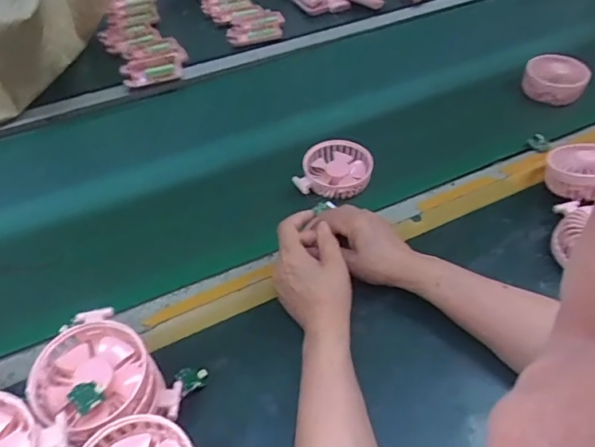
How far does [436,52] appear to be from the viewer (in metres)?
1.007

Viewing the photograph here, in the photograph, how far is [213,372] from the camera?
49.5 cm

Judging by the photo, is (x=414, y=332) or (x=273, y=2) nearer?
(x=414, y=332)

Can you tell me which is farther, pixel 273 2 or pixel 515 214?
pixel 273 2

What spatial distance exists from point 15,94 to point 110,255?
0.340 meters

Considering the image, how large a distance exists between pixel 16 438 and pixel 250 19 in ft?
2.706

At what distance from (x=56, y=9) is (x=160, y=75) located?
186mm

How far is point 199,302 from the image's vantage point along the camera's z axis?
1.800 ft

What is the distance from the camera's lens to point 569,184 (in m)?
0.600

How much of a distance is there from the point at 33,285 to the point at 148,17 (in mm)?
599

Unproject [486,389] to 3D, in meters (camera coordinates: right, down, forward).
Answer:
(0.181, 0.158, 0.476)

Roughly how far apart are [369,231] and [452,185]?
178 mm

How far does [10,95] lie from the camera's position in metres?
0.763

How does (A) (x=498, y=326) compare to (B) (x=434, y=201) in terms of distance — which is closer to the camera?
(A) (x=498, y=326)

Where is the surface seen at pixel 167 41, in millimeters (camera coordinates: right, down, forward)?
(-239, -332, 911)

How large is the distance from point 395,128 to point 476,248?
0.270 m

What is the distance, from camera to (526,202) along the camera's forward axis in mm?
629

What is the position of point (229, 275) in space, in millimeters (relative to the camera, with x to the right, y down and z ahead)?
(-78, 60, 572)

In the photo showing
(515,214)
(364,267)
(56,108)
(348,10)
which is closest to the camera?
(364,267)

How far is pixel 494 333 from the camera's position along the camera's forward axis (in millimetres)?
485

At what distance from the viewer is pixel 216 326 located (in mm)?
530

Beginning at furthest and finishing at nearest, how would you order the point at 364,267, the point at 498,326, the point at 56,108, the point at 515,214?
the point at 56,108, the point at 515,214, the point at 364,267, the point at 498,326

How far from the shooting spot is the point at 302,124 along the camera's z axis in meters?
0.765
